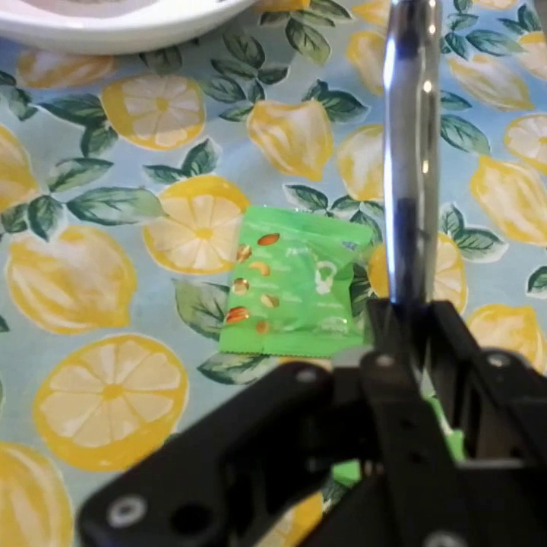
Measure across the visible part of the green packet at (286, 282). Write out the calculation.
Actual span ≈ 7.5 cm
Edge pixels: (232, 278), (349, 287)
Span in pixels = √((349 − 232)² + (287 − 278)²) = 117 px
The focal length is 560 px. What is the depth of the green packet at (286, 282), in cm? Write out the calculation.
Distance from the camera = focal length × actual span ÷ span in pixels = 560 × 7.5 ÷ 117 = 35.9 cm
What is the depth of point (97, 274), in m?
0.34
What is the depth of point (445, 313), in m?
0.16
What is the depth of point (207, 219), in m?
0.38
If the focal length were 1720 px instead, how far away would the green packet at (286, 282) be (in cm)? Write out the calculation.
Distance from the camera = focal length × actual span ÷ span in pixels = 1720 × 7.5 ÷ 117 = 110.3 cm
